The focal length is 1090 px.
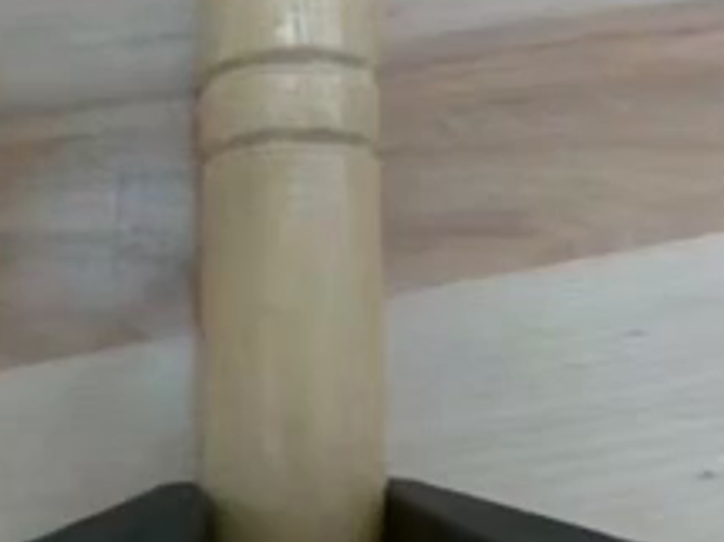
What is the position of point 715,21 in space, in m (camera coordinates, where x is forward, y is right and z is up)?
(0.121, 0.035, 0.025)

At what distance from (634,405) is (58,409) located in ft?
0.185

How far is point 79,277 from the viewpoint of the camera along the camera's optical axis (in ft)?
0.338

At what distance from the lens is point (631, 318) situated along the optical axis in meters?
0.114

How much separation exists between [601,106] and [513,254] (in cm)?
1.8

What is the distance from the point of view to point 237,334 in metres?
0.093

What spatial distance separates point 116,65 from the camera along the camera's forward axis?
10.8 cm

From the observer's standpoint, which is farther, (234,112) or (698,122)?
(698,122)

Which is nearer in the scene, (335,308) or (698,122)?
(335,308)

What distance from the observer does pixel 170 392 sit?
0.103 meters

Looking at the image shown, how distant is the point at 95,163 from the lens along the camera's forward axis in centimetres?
10.5

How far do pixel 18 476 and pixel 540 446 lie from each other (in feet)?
0.166

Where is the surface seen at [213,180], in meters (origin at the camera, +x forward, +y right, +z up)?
(0.096, -0.013, 0.008)

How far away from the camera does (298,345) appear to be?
0.303 ft

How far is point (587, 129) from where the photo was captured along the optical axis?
0.116 metres

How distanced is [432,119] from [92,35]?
35mm

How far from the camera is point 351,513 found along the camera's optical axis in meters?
0.092

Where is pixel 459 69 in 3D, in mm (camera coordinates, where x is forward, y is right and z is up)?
(115, 9, 20)

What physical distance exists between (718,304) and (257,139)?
2.00 inches
